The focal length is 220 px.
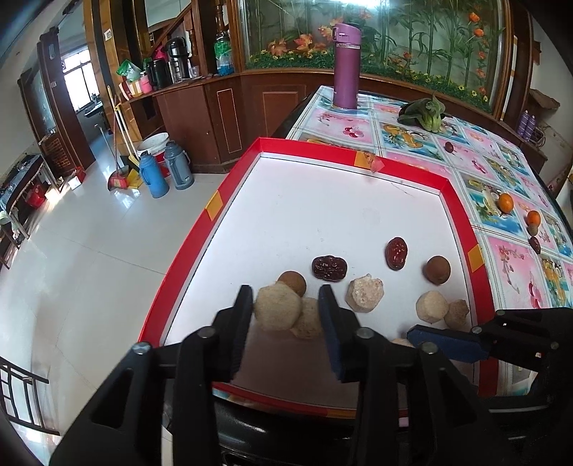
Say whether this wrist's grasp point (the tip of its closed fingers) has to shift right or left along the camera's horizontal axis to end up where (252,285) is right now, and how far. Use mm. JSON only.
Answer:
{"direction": "left", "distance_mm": 24}

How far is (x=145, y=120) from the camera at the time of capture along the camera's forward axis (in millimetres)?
1452

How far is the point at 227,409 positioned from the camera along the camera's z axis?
0.11m

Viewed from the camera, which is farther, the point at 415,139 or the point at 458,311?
the point at 415,139

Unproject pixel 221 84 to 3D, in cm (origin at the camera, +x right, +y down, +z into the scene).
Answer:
(-38.9, -94.4, 109.4)

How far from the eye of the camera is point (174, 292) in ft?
0.48

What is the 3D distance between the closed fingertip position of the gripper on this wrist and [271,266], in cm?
4.7

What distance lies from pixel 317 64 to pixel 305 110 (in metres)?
0.99

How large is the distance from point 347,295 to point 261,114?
145.2 cm

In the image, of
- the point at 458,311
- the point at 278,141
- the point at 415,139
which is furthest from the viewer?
the point at 415,139

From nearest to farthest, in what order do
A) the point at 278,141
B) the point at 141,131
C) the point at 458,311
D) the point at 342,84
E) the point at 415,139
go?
the point at 458,311
the point at 278,141
the point at 415,139
the point at 342,84
the point at 141,131

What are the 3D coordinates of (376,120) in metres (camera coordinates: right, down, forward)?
(0.204, -0.255, 0.408)

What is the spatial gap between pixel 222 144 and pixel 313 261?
1.49 metres

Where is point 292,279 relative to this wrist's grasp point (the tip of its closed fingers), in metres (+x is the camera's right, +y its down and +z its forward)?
(0.006, -0.006, 0.014)

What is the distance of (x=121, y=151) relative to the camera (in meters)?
1.55

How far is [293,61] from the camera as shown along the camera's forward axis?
1019 millimetres

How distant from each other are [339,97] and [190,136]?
1267 millimetres

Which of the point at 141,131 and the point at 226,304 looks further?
the point at 141,131

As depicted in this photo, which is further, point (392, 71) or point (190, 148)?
point (190, 148)

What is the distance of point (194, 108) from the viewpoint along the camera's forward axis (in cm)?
116.6

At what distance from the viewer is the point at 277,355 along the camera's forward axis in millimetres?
131

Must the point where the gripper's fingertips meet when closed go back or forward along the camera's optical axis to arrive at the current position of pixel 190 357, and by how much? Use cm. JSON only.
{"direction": "back", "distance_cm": 6.9}

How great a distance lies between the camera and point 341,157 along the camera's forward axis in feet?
0.83

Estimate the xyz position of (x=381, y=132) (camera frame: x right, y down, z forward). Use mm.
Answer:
(191, -202, 367)

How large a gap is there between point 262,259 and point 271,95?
1.35 m

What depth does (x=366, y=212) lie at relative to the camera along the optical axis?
215 millimetres

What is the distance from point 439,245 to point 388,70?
4.403ft
